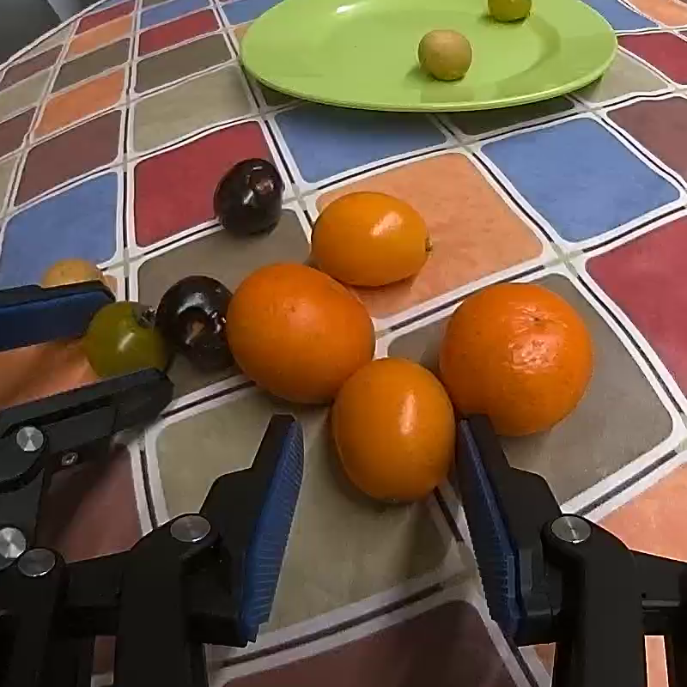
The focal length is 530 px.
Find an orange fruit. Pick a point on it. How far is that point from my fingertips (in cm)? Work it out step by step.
Where the fingertips would meet: pixel (383, 431), depth ≈ 12.9 cm
Orange fruit: pixel (516, 359), depth ≈ 12.0 cm
Ahead = object depth − fingertip depth = 12.0 − 12.9 = -0.9 cm
Right of the fingertips ≈ 3.1 cm
Down from the fingertips ≈ -1.9 cm
Straight-line distance = √(ahead² + right² + down²) = √((-0.9)² + 3.1² + (-1.9)²) = 3.7 cm
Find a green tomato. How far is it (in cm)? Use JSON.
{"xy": [120, 339], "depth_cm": 14.4}
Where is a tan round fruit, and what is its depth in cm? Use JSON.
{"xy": [445, 52], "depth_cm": 24.4}
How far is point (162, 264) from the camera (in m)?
0.195
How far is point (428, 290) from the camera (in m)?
0.175
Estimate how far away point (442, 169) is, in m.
0.217
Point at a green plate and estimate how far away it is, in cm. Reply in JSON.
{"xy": [344, 40], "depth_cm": 30.5}
